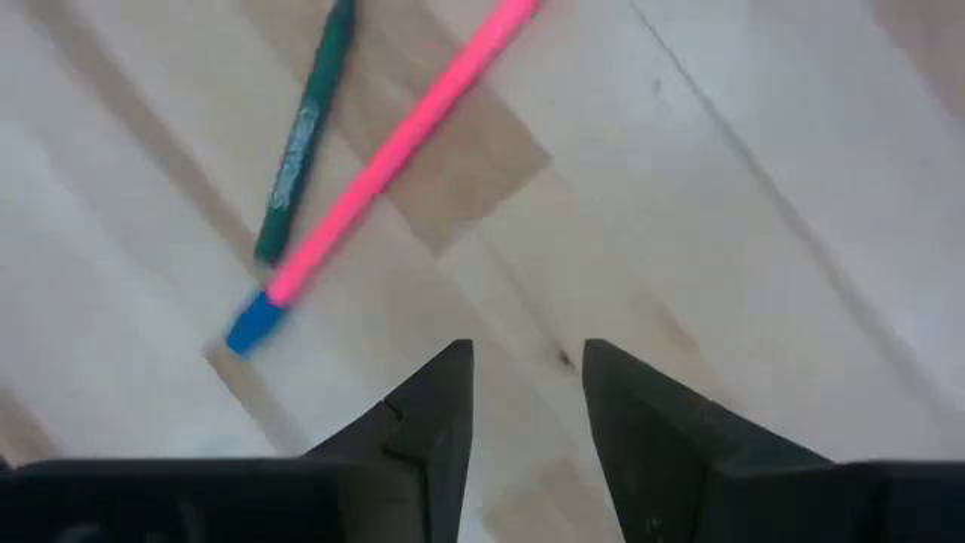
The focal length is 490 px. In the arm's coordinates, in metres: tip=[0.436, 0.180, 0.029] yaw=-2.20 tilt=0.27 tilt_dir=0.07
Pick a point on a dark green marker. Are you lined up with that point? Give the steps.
Dark green marker: pixel (306, 134)
Spot straight below the gripper: (540, 318)
Gap right in the image: about -0.070 m
Gap up in the image: about 0.054 m
Image right, in the arm's axes = (cos(yaw), sin(yaw)) = (cos(-2.20), sin(-2.20)) = (-0.589, -0.808)
Image up, in the arm's axes = (-sin(yaw), cos(yaw)) = (0.808, -0.589)
Move = gap right * image right + gap up * image up = -0.070 * (-0.589, -0.808) + 0.054 * (0.808, -0.589) = (0.085, 0.025) m
Goal = tip + move = (0.436, 0.180) + (0.085, 0.025) = (0.521, 0.205) m
Length of the move = sqrt(0.085^2 + 0.025^2) = 0.089 m
Lined up (within 0.02 m)? 0.089 >= 0.02, so no
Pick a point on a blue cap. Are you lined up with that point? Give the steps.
Blue cap: pixel (257, 323)
Spot straight below the gripper: (540, 318)
Gap right in the image: about -0.089 m
Gap up in the image: about -0.004 m
Image right, in the arm's axes = (cos(yaw), sin(yaw)) = (cos(-2.20), sin(-2.20)) = (-0.589, -0.808)
Image up, in the arm's axes = (-sin(yaw), cos(yaw)) = (0.808, -0.589)
Move = gap right * image right + gap up * image up = -0.089 * (-0.589, -0.808) + (-0.004) * (0.808, -0.589) = (0.049, 0.074) m
Goal = tip + move = (0.436, 0.180) + (0.049, 0.074) = (0.485, 0.254) m
Length of the move = sqrt(0.049^2 + 0.074^2) = 0.089 m
Lined up (within 0.02 m)? 0.089 >= 0.02, so no
